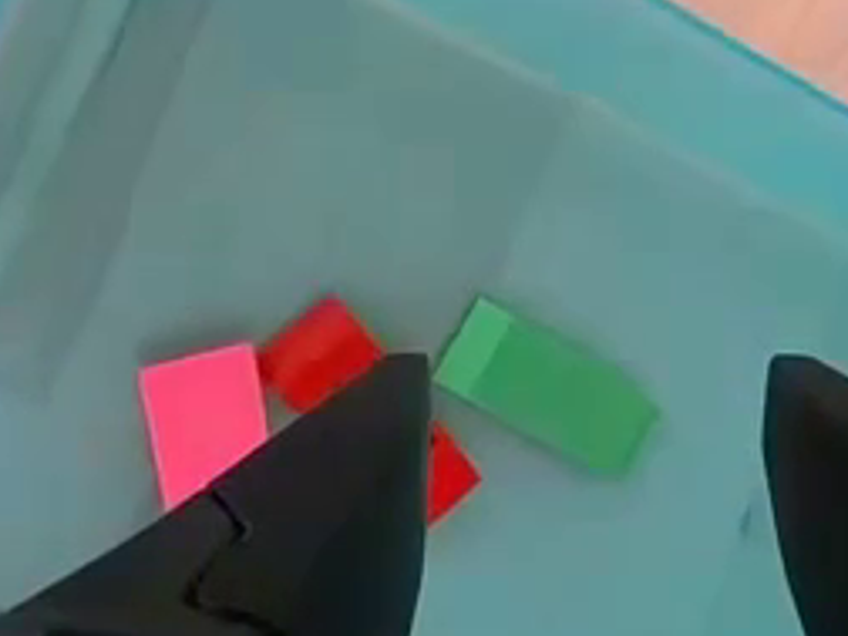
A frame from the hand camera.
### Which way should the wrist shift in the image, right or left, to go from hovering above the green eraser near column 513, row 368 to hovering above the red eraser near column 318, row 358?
Left

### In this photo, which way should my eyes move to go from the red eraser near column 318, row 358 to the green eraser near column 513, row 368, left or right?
Right

